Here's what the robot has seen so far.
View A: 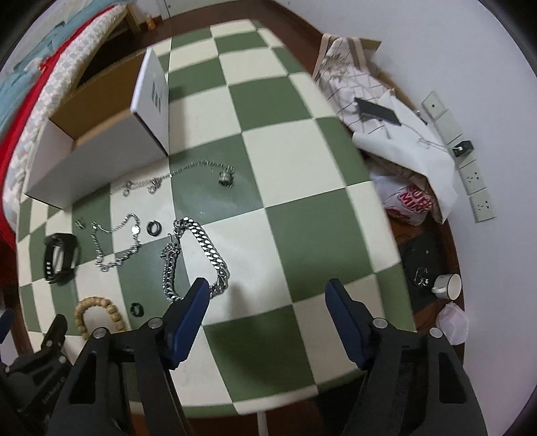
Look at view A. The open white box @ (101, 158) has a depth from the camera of 134mm.
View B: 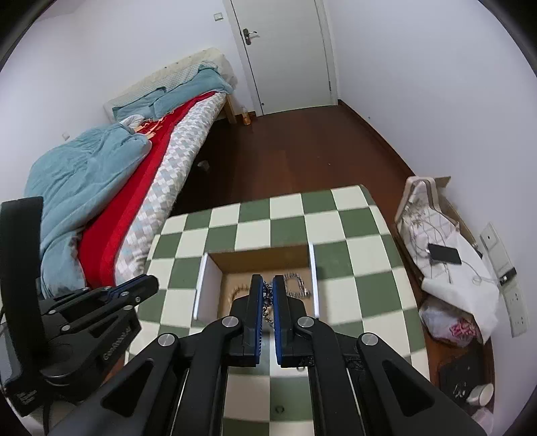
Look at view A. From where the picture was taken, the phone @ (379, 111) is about 477mm away.
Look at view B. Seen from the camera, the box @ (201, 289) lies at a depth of 307mm.
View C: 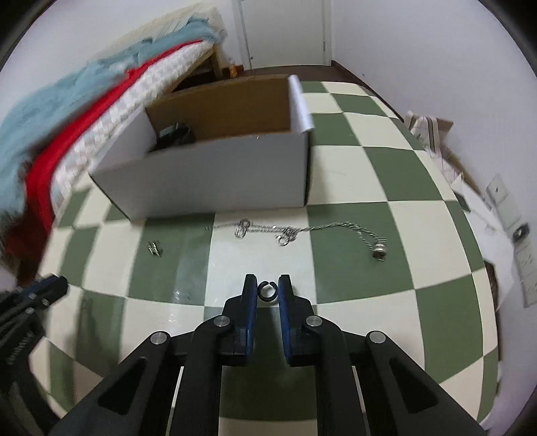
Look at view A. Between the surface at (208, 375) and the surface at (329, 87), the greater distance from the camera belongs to the surface at (329, 87).
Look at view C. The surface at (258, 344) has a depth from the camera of 116mm.
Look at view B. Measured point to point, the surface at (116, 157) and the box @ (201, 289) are 748mm apart.
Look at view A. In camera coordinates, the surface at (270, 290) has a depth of 155mm.
